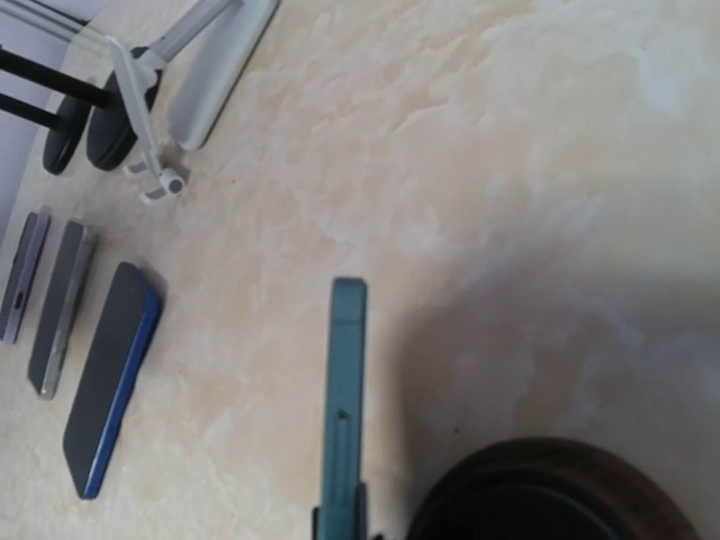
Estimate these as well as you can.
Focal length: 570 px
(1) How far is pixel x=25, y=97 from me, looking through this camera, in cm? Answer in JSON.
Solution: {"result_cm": 82.7}
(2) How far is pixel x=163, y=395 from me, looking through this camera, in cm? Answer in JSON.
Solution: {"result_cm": 29.5}
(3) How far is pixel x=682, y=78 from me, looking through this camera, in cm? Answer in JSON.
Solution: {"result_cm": 14.1}
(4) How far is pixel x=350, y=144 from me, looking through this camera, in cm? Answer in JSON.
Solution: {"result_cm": 23.6}
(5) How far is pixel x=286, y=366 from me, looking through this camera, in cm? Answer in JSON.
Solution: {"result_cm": 22.9}
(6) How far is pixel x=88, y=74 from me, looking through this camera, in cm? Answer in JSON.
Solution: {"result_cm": 64.8}
